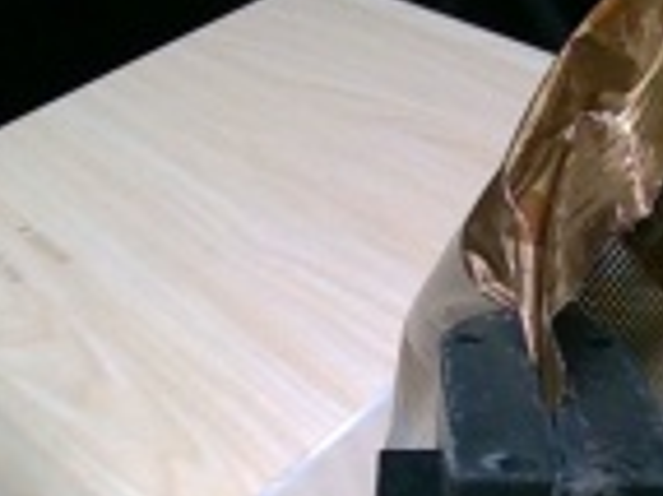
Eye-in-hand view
**Depth order question: does the packet at (x=646, y=85) come after the point at (x=354, y=377) going away from the camera? Write 1 for yes and 0 for no.**
0

**Depth order question: does the point at (x=39, y=71) come after the point at (x=299, y=489) going away from the camera? Write 1 for yes and 0 for no.**
1

**Depth order question: does the point at (x=656, y=238) come after the point at (x=479, y=400) going away from the camera? Write 1 for yes and 0 for no.**
1

**Depth order question: does the point at (x=535, y=331) come after the point at (x=493, y=48) going away from the camera? Write 1 for yes and 0 for no.**
0

**What is the direct line distance between the packet at (x=646, y=85) and the point at (x=299, y=489) (cm)?**
22.7cm

**Estimate how far the point at (x=535, y=331) lies from the point at (x=493, y=48) in the physical scene. Answer in cm.**
57.4cm

